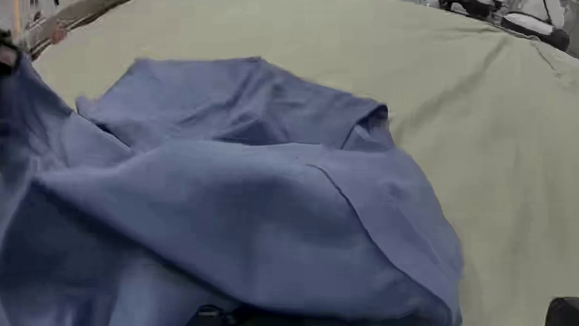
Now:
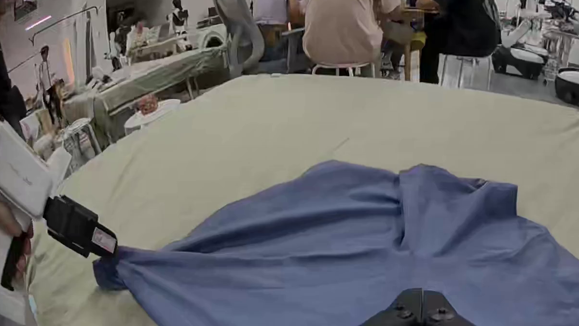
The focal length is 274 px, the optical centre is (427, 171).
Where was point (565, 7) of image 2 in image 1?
out of view
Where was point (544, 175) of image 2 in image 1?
[357, 51]
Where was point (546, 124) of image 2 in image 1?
[423, 19]
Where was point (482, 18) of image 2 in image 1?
out of view
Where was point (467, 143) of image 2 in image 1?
[285, 23]
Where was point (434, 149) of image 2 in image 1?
[236, 28]
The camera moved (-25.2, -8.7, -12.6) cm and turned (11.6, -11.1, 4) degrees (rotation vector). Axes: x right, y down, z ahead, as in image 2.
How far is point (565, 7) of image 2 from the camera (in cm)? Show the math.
In image 1: out of view, so can't triangulate
Estimated depth ≈ 213.8 cm
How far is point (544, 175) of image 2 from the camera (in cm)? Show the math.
In image 1: (357, 51)
Lens distortion: too large to triangulate
Estimated depth ≈ 48.7 cm
